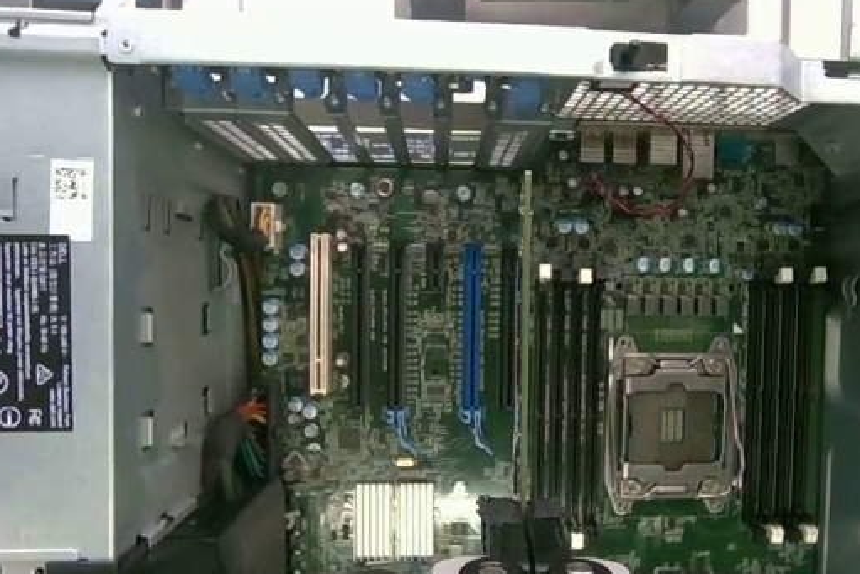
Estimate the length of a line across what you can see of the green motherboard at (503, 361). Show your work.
Actual span ≈ 31.5 cm
Opposite edges: (262, 355), (819, 371)
Apparent span = sqrt((819 - 262)^2 + (371 - 355)^2) = 557 px
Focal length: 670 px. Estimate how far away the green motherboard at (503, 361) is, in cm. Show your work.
Depth = focal length * actual span / apparent span = 670 * 31.5 / 557 = 37.9 cm
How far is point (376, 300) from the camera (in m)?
0.365
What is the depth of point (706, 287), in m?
0.379
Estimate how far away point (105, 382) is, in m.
0.216
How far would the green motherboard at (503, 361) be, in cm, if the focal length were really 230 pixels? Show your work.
Depth = focal length * actual span / apparent span = 230 * 31.5 / 557 = 13.0 cm
